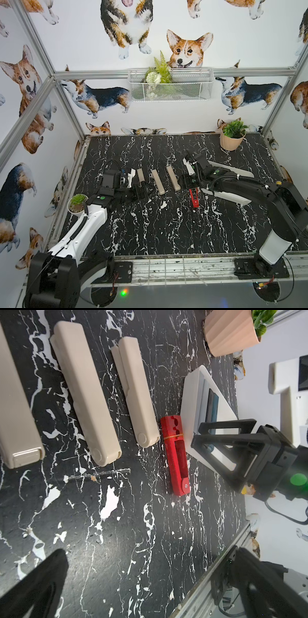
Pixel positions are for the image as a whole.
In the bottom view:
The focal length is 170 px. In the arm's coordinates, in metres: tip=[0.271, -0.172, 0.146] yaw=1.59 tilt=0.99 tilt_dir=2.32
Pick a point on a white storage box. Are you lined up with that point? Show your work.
White storage box: at (190, 398)
Spot straight below the gripper: (57, 522)
Gap right in the picture ≈ 0.229 m
Gap up in the picture ≈ 0.200 m
Picture right, in the arm's axes = (cos(yaw), sin(yaw)) = (cos(1.59), sin(1.59)) = (-0.019, 1.000)
Picture up, in the arm's axes = (-sin(yaw), cos(yaw)) = (-1.000, -0.019)
Move = gap right * picture right + gap up * picture up = 0.229 * (-0.019, 1.000) + 0.200 * (-1.000, -0.019) = (-0.204, 0.225) m
New position = tip + move = (0.271, -0.172) + (-0.204, 0.225) = (0.067, 0.053) m
Length of the move = sqrt((-0.204)^2 + 0.225^2) = 0.304 m
Lined up (within 0.02 m)? 0.304 >= 0.02, so no
